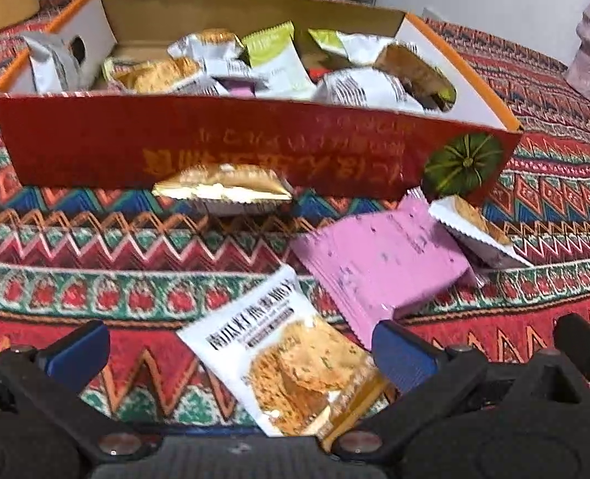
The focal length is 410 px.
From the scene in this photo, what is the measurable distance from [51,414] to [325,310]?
0.16 m

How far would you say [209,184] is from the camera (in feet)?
0.62

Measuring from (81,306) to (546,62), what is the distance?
2.803ft

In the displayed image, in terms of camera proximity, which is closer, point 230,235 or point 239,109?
point 239,109

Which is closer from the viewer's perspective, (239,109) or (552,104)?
(239,109)

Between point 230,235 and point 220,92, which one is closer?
point 230,235

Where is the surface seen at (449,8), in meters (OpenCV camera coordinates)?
(0.580, -0.809, 1.234)

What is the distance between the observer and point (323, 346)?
174 mm

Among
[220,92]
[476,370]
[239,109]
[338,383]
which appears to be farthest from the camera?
[220,92]

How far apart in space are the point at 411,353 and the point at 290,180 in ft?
0.49

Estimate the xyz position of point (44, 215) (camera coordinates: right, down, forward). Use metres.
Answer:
(-0.147, -0.013, 0.210)

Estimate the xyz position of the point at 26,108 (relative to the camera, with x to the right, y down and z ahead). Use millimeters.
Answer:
(-142, -70, 177)

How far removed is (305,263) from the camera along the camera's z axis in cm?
22.3

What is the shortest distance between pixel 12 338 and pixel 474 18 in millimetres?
1418

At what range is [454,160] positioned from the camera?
0.808 feet

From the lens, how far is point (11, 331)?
0.16m

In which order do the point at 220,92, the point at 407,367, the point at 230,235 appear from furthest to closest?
the point at 220,92, the point at 230,235, the point at 407,367

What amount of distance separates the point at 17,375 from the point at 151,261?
5.39 inches

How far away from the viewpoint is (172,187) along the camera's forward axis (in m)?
0.19

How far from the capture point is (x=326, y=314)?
0.20 meters

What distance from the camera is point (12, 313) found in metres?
0.17

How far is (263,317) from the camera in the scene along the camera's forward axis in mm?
183

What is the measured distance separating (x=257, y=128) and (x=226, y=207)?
4.8cm
